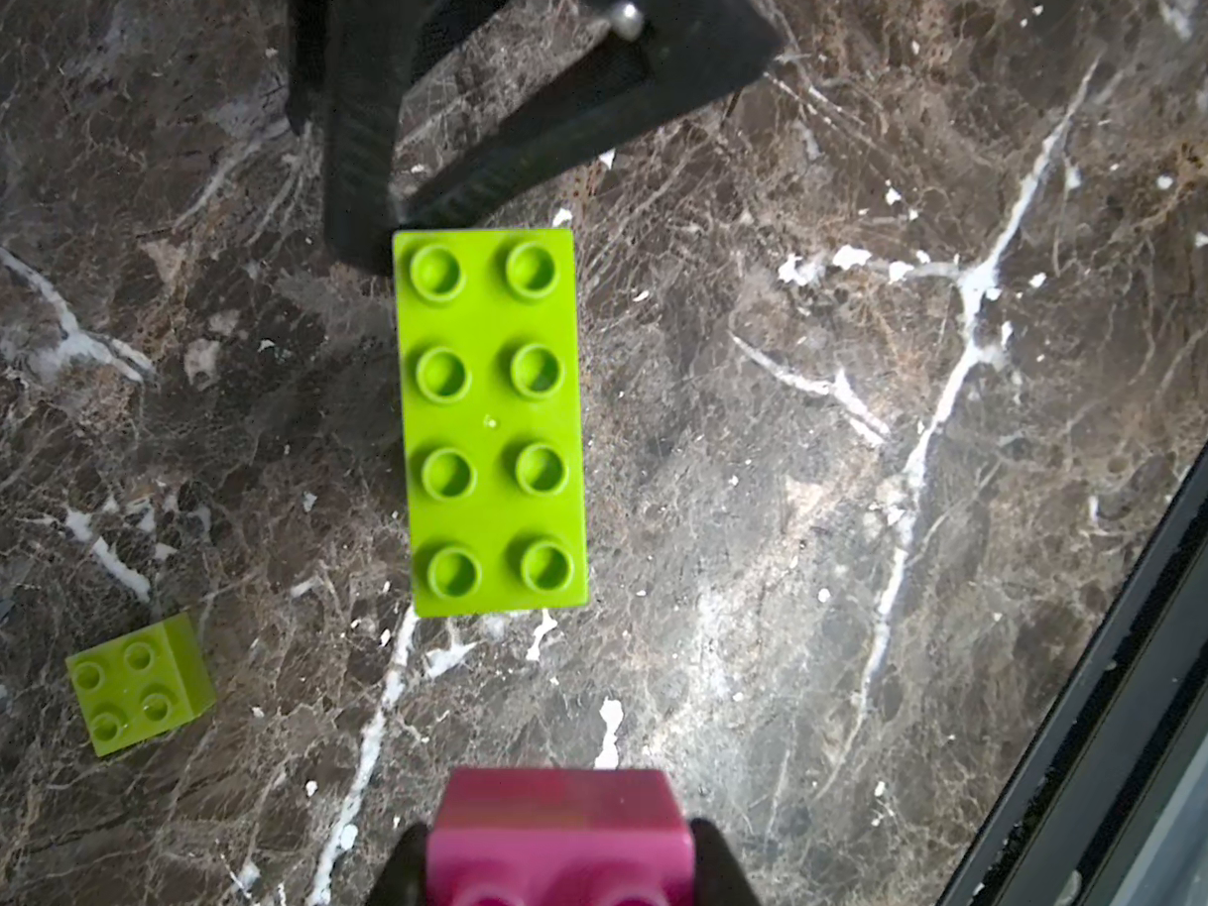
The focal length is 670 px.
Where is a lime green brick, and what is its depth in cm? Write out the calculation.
Position in the image: (485, 285)
Edge pixels: (404, 425), (580, 415)
Span in the image = sqrt((580 - 404)**2 + (425 - 415)**2) = 176 px
Physical span ~ 3.1 cm
Distance from the camera = focal length * physical span / span in the image = 670 * 3.1 / 176 = 11.8 cm
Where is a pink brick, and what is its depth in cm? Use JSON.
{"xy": [557, 851], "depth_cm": 7.9}
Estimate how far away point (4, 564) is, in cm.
22.8
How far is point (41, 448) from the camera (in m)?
0.230
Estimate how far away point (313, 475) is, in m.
0.238
